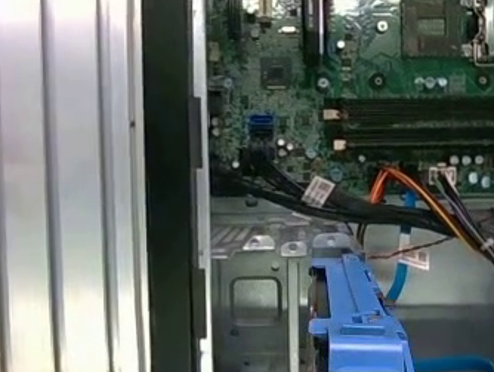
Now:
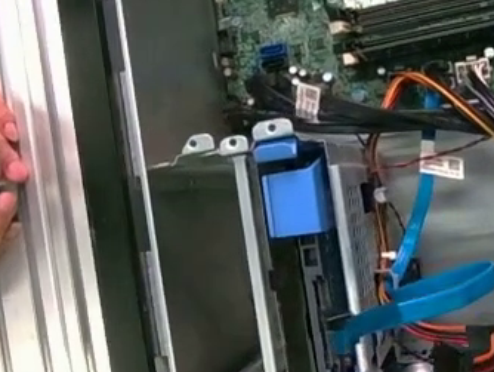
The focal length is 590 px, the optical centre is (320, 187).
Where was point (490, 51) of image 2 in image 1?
[455, 159]
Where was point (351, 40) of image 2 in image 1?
[338, 126]
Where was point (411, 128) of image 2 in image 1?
[392, 222]
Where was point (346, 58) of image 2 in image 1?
[337, 144]
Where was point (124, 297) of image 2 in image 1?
out of view
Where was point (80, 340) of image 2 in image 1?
out of view
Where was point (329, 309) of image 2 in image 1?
out of view
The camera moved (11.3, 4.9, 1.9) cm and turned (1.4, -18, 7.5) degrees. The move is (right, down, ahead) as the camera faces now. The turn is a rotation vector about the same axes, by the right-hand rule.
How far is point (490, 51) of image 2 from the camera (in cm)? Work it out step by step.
Match in image 1: (455, 159)
Lens distortion: small
With the camera's turn undone = (455, 159) rotated by (-1.4, 18, -7.5) degrees = (667, 138)
Shift in x = 667 - 490 = 177 px
Pixels from centre = 667 - 320 = 347 px
Depth = (focal length * move right - pixels from centre * move ahead) / shift = (590 * 11.3 - 347 * 1.9) / 177 = (6667 - 659.3) / 177 = 6007.7 / 177 = 33.9 cm
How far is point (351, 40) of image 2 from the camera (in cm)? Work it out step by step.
Match in image 1: (338, 126)
Lens distortion: small
With the camera's turn undone = (338, 126) rotated by (-1.4, 18, -7.5) degrees = (523, 123)
Shift in x = 523 - 351 = 172 px
Pixels from centre = 523 - 320 = 203 px
Depth = (focal length * move right - pixels from centre * move ahead) / shift = (590 * 11.3 - 203 * 1.9) / 172 = (6667 - 385.7) / 172 = 6281.3 / 172 = 36.5 cm
